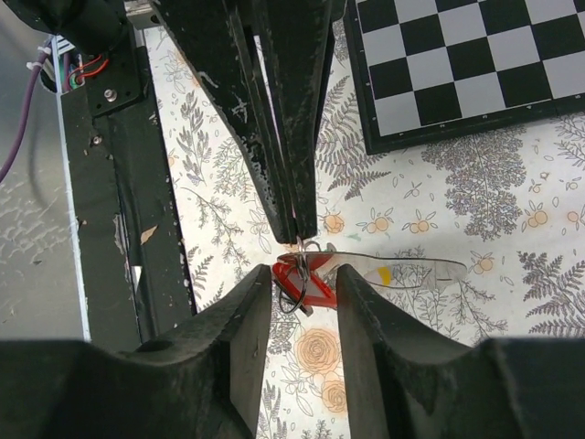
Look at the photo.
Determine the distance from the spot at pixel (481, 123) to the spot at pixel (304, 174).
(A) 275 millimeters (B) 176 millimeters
A
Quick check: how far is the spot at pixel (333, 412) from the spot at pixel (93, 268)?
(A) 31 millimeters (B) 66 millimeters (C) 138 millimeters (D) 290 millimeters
D
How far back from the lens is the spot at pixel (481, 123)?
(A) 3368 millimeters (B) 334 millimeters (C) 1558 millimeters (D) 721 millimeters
B
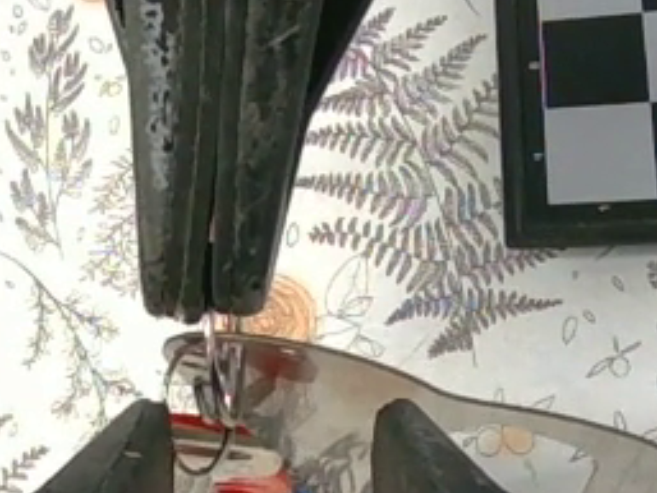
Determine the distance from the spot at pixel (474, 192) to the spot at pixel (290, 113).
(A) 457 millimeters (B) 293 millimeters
B
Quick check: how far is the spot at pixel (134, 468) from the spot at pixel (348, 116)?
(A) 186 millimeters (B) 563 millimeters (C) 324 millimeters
C
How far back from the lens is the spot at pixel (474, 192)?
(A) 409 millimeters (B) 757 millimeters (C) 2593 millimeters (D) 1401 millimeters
A
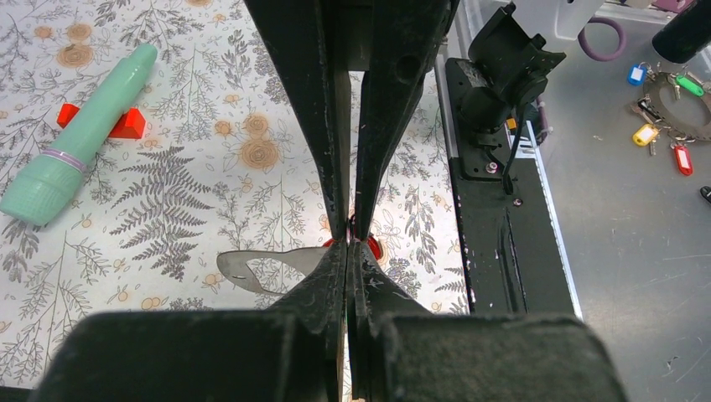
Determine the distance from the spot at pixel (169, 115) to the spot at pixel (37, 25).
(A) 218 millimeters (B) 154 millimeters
A
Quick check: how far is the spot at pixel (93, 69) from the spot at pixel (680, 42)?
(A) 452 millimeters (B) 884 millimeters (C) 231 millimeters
B
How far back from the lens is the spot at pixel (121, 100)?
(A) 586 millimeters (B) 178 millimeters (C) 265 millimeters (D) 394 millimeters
D
